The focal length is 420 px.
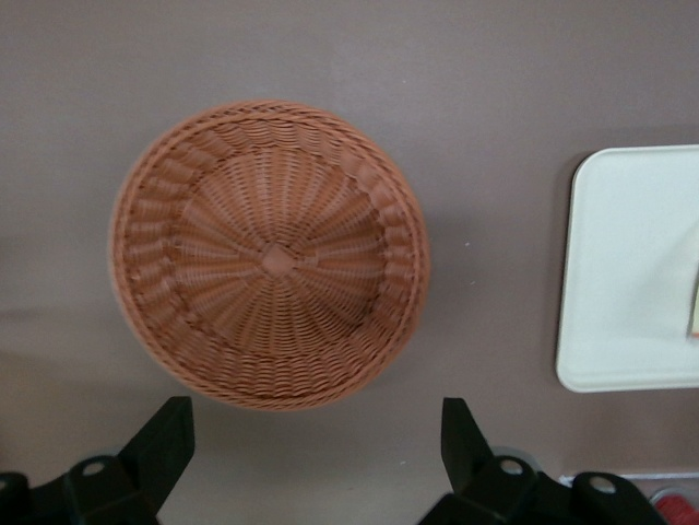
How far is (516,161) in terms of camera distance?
1.385 feet

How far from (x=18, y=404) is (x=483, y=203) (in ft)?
1.851

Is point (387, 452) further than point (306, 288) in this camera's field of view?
Yes

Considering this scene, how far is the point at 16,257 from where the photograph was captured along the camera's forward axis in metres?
0.440

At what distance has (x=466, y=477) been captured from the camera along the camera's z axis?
114 mm

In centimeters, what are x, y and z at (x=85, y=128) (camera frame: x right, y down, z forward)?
(-25.9, -13.6, 40.9)

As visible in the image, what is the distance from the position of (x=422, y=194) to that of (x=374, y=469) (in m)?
0.333

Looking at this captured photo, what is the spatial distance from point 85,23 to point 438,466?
23.39 inches

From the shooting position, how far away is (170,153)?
1.210ft

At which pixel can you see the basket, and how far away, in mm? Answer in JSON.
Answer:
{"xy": [273, 257], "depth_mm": 428}

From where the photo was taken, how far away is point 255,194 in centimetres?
41.4

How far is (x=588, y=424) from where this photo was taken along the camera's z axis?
50.0 centimetres

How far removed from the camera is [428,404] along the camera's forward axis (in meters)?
0.490

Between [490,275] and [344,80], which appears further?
[490,275]

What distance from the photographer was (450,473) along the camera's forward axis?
13.4 cm

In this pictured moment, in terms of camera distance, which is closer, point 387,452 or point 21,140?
point 21,140

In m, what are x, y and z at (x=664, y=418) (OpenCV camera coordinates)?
(0.370, 0.178, 0.499)

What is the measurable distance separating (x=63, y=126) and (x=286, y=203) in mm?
228
